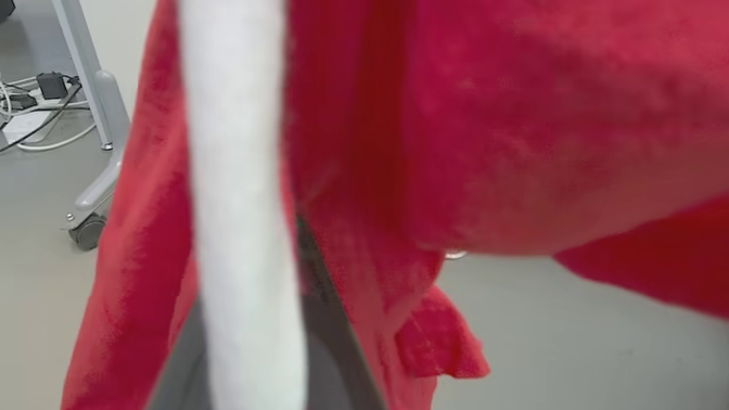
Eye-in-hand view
- the surface at (20,404) depth estimate: 62 centimeters
- distance camera to the surface at (507,396): 66 centimeters
- closer: the surface at (30,180) or the surface at (463,292): the surface at (463,292)
- the surface at (101,159) depth: 104 centimeters
